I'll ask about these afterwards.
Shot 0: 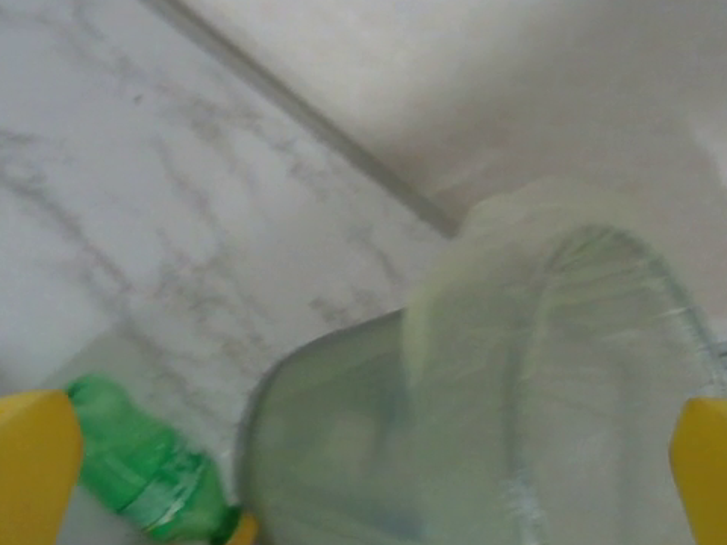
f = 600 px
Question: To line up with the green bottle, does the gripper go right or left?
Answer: Left

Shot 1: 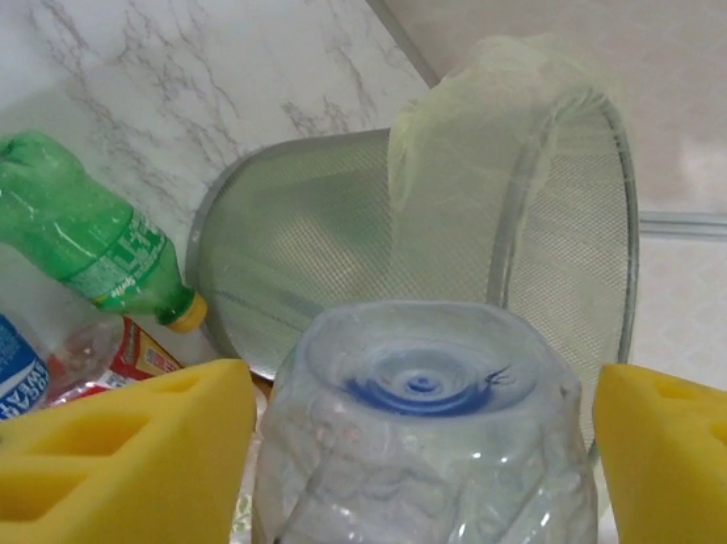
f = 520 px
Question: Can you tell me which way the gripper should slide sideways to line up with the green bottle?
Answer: Left

